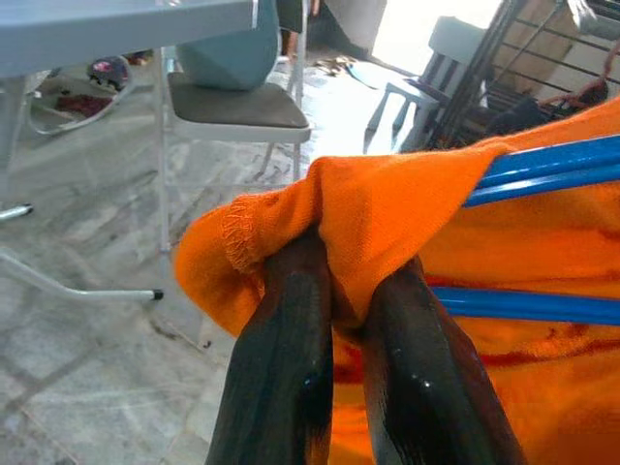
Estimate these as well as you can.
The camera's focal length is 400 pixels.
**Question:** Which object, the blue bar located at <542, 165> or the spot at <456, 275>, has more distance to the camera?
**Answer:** The spot at <456, 275>, it's more distant.

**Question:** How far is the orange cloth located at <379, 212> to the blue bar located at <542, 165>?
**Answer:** Somewhere around 1.7 in.

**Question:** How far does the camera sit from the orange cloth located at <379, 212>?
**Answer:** About 2.8 in.

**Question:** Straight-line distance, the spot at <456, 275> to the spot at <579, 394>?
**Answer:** Best guess: 2.4 in.

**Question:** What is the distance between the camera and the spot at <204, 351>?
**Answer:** I'd say 36.3 in.

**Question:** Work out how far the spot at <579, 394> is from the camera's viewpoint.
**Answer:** Depth: 4.9 in.

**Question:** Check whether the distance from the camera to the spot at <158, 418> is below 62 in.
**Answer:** yes

